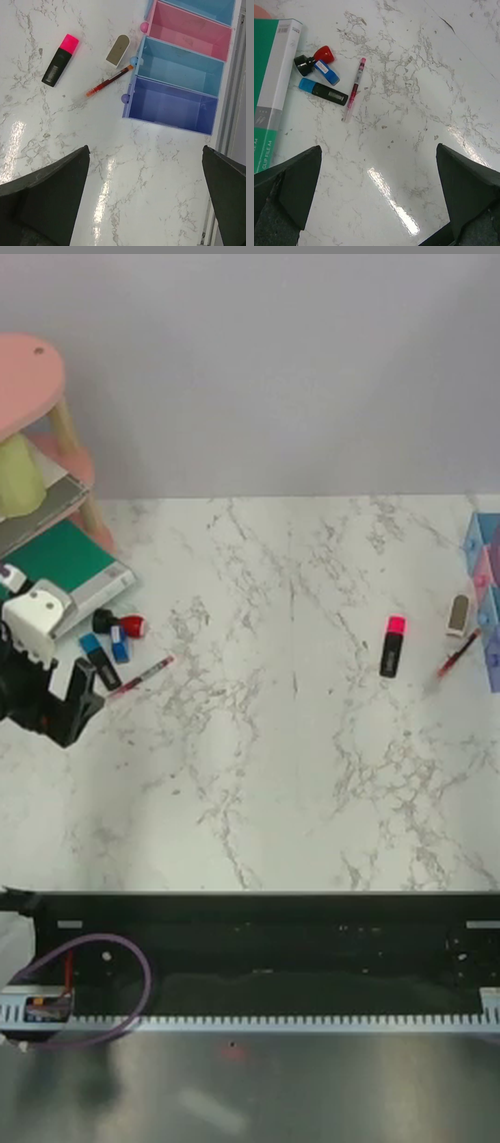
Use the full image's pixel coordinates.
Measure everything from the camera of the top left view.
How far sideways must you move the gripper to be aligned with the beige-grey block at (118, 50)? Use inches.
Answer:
Left by 2.0 in
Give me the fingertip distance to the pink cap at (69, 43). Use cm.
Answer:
32.3 cm
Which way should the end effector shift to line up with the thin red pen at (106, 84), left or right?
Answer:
Left
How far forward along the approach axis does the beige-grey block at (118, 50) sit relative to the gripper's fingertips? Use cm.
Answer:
27.4 cm
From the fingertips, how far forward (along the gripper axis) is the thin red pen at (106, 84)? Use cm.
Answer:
24.3 cm
